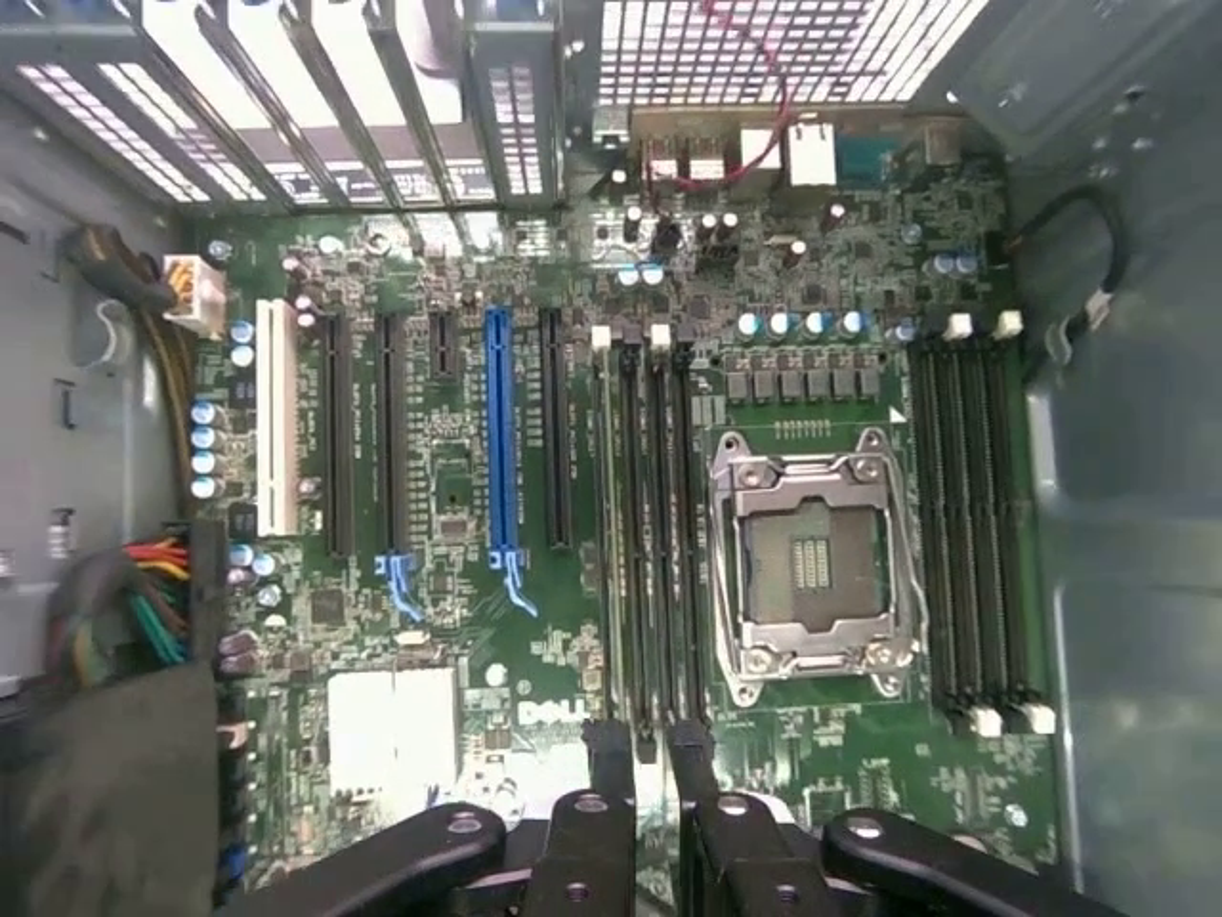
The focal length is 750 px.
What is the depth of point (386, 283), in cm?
28.7
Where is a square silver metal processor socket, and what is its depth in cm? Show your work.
Location: (816, 587)
Edges: (807, 456), (821, 675)
Size in the image = √((821 − 807)² + (675 − 456)²) = 219 px
True size ≈ 8.2 cm
Distance from the camera = focal length × true size ÷ size in the image = 750 × 8.2 ÷ 219 = 28.1 cm
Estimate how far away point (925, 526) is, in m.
0.29
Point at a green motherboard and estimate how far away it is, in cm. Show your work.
Location: (503, 562)
Edges: (232, 573), (1028, 515)
Size in the image = √((1028 − 232)² + (573 − 515)²) = 798 px
True size ≈ 30.0 cm
Distance from the camera = focal length × true size ÷ size in the image = 750 × 30.0 ÷ 798 = 28.2 cm
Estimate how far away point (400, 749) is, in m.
0.27
